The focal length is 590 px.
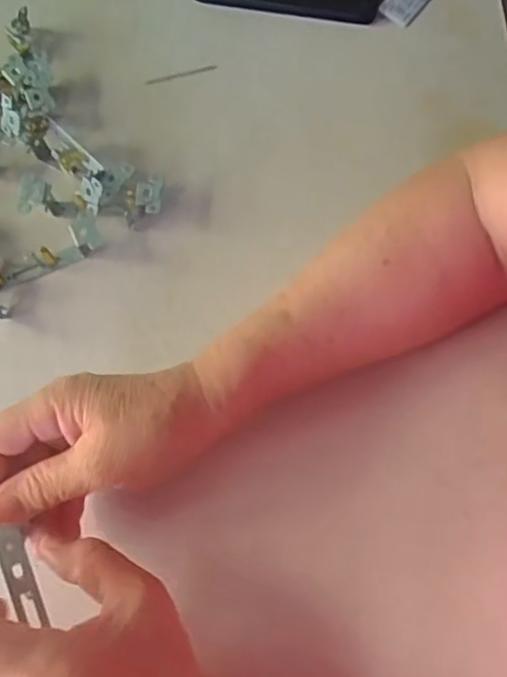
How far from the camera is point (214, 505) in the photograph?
1.204 ft

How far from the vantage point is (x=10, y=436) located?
1.056 ft

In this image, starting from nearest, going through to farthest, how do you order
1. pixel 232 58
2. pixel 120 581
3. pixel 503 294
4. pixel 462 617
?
pixel 120 581 → pixel 462 617 → pixel 503 294 → pixel 232 58

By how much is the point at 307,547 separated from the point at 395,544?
5.5 centimetres

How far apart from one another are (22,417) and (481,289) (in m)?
0.29

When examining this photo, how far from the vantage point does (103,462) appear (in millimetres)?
308

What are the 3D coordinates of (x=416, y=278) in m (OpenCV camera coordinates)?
(0.099, -0.036, 0.351)

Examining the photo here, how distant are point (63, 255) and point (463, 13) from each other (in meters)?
0.41

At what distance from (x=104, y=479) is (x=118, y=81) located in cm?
35.4

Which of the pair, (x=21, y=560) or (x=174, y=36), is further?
(x=174, y=36)

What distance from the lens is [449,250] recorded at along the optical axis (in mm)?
354

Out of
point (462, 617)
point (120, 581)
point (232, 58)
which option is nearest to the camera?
point (120, 581)

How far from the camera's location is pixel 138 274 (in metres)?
0.43

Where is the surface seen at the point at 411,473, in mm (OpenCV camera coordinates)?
(102, 87, 372)

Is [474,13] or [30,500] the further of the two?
[474,13]

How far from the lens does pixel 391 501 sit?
1.207 ft

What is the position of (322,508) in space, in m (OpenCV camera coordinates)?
(0.044, 0.108, 0.369)

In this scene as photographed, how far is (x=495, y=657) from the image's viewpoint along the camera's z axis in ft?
1.11

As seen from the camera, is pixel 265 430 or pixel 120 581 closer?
pixel 120 581

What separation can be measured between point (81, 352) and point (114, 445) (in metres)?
0.12

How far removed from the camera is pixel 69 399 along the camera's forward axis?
12.76 inches

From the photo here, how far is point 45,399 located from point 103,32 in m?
0.37

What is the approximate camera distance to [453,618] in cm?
34.7
